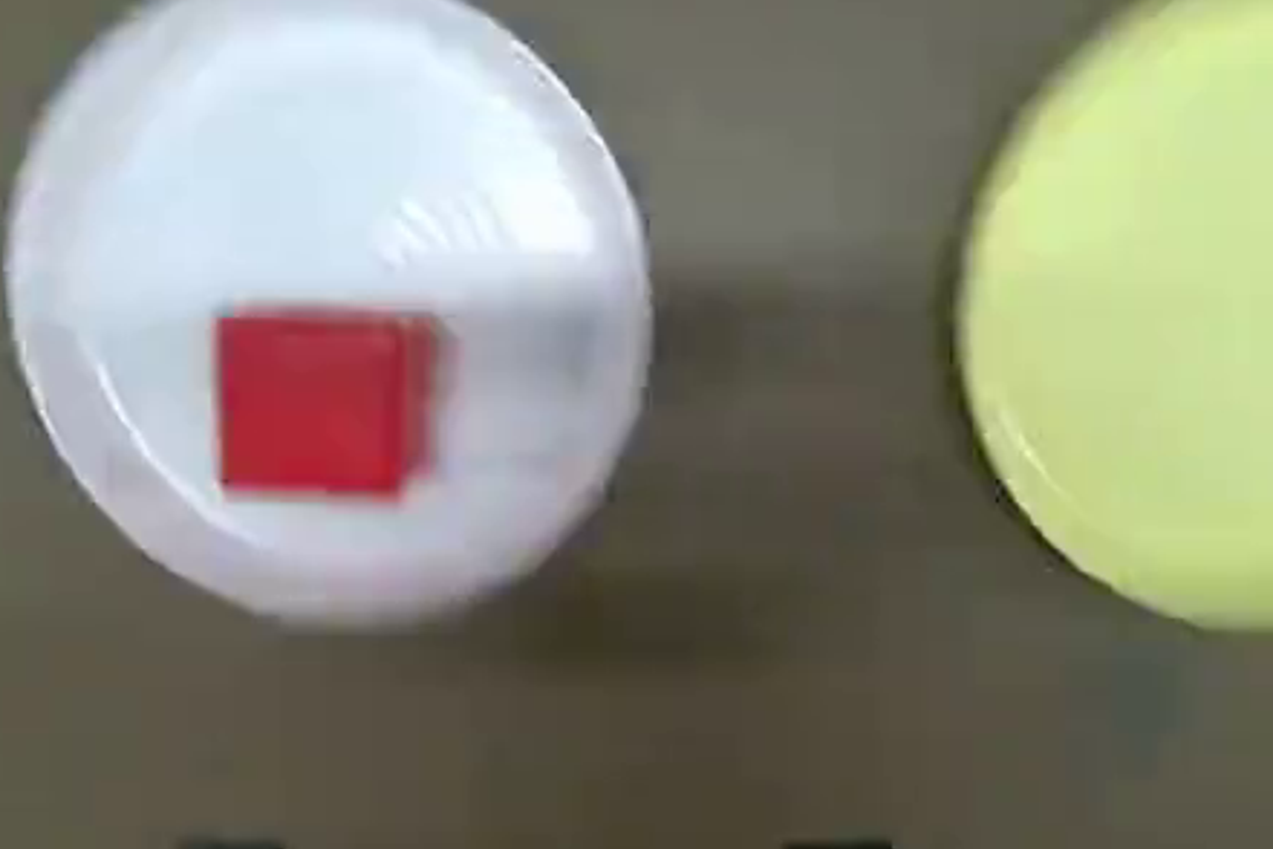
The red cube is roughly 0.05 m across.
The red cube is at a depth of 0.29 m.
